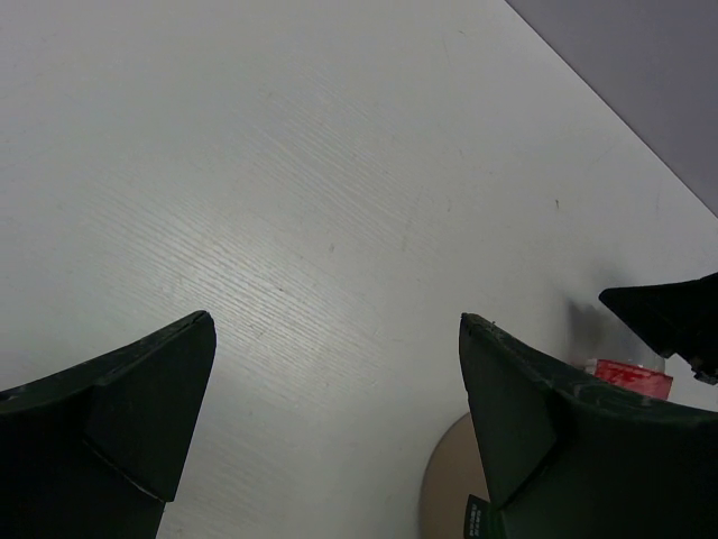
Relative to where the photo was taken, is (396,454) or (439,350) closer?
(396,454)

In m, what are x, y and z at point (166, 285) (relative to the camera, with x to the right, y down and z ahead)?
(-0.118, 0.008, 0.282)

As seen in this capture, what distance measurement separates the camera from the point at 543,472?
83 mm

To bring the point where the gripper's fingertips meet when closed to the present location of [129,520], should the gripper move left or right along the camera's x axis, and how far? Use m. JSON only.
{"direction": "left", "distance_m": 0.042}

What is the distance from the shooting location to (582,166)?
47.8 cm

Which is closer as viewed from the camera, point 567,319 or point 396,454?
point 396,454

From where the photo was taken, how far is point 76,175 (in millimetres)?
271

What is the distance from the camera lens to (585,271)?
0.452 meters

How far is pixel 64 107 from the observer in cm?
27.4

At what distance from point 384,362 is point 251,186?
164mm

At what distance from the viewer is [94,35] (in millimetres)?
289

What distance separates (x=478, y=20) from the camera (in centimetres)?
44.6

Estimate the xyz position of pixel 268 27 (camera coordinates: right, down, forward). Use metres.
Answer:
(-0.064, -0.194, 0.344)

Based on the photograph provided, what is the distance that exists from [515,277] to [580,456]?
0.360 m

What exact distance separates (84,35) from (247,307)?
208 mm

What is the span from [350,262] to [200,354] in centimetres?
21.3

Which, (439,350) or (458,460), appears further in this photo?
(439,350)

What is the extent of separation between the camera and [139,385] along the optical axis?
0.097 metres

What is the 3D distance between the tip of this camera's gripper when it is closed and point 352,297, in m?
0.187

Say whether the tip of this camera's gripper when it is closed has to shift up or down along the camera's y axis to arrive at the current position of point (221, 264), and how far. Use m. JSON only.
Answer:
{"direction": "up", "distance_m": 0.023}

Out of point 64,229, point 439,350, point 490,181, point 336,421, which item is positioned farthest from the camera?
point 490,181

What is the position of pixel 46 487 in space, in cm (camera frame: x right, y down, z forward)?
(-4.8, 3.4, 6.9)

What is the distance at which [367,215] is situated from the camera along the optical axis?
35.3 cm

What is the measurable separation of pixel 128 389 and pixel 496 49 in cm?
48.2

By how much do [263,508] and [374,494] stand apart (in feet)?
0.267

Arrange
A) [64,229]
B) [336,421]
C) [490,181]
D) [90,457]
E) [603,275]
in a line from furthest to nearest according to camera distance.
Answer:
[603,275], [490,181], [336,421], [64,229], [90,457]

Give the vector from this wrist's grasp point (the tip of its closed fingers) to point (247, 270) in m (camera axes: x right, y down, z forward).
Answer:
(-0.066, -0.019, 0.157)
